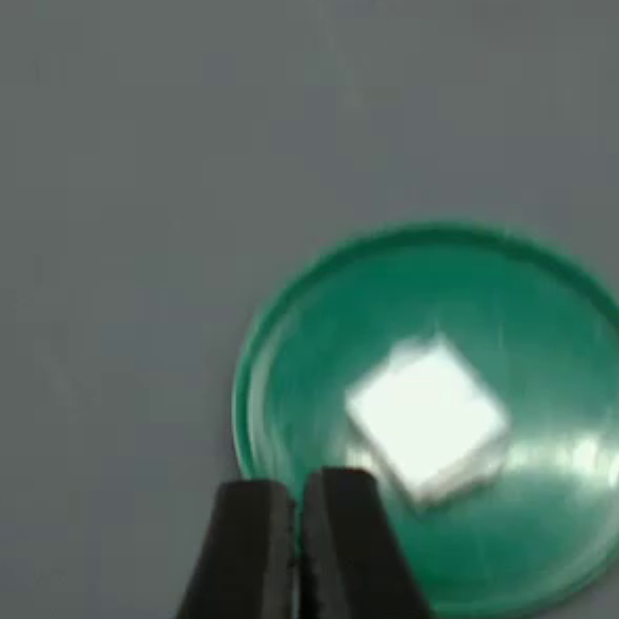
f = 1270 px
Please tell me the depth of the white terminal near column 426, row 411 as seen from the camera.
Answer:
25.7 cm
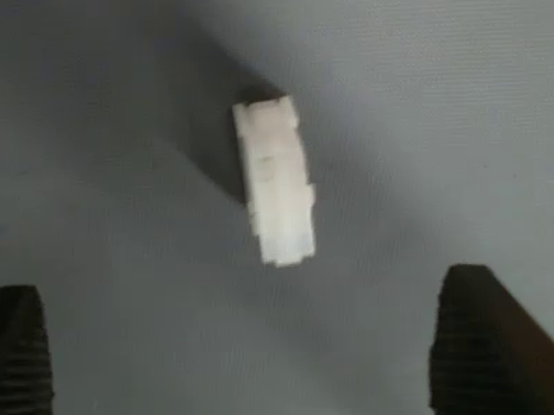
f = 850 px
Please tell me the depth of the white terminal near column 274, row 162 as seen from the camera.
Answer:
16.6 cm
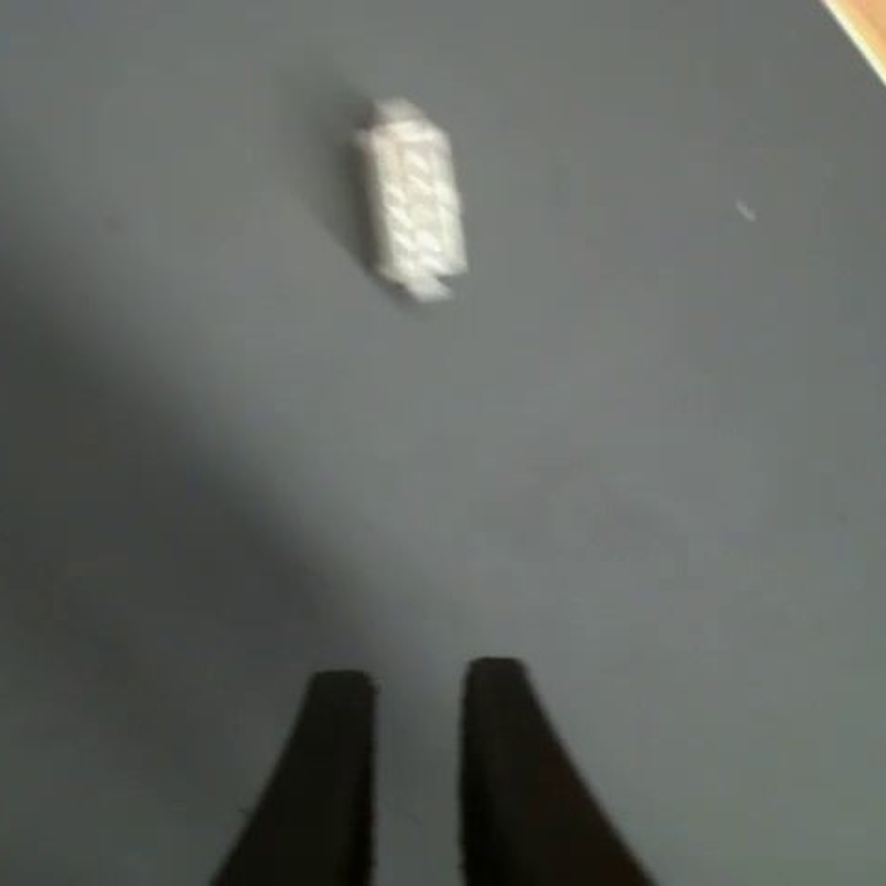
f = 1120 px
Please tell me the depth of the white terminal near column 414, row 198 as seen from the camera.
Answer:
19.7 cm
